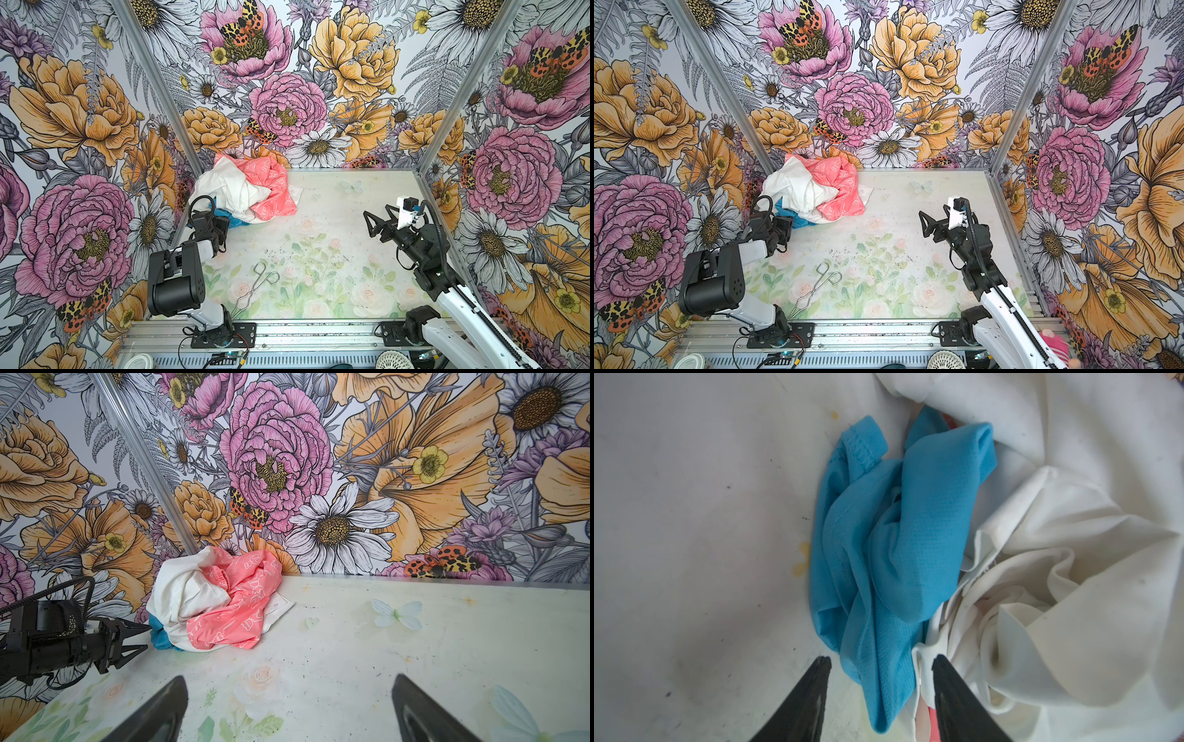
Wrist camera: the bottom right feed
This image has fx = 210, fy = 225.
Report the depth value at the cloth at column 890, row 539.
Approximately 10 centimetres.

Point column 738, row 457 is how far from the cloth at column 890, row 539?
It comes to 7 centimetres.

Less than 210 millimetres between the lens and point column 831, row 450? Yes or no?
Yes

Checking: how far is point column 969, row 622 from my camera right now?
About 13 centimetres.

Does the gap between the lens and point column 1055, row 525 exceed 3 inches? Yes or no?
Yes

